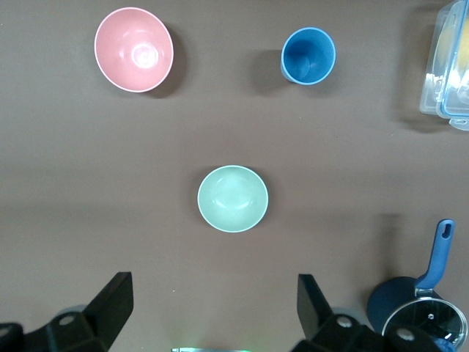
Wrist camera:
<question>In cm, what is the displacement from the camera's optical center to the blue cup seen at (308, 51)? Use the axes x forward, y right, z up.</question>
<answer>(49.7, 12.8, 22.1)</answer>
